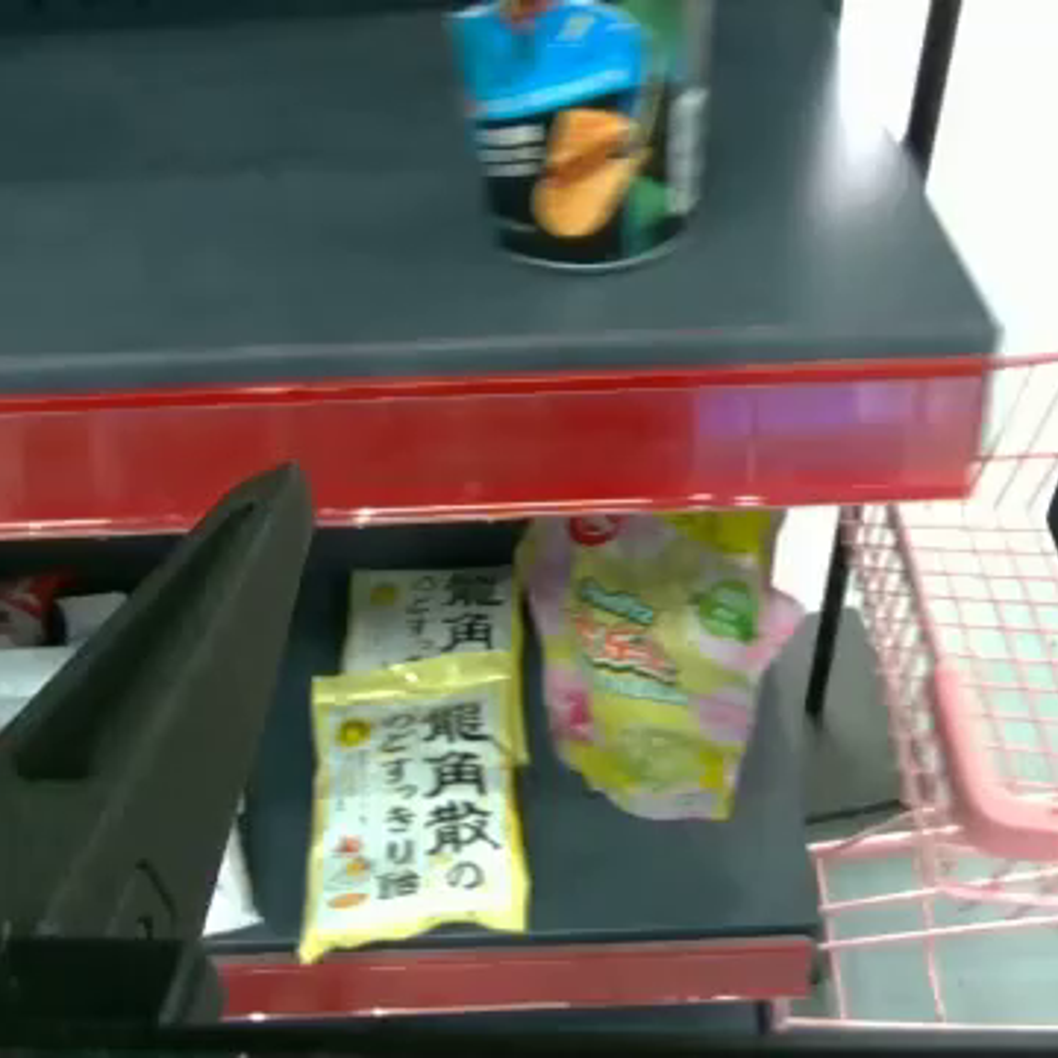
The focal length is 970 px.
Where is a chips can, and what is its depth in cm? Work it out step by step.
Pixel: (583, 69)
Edges: (474, 135), (703, 135)
Size in pixels = 703 - 474 = 229 px
True size ≈ 6.0 cm
Distance from the camera = focal length × true size / size in pixels = 970 × 6.0 / 229 = 25.4 cm
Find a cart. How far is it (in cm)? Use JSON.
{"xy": [1027, 841], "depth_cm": 36.7}
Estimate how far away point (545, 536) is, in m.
0.53
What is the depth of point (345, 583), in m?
0.69
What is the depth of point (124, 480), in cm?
24.9
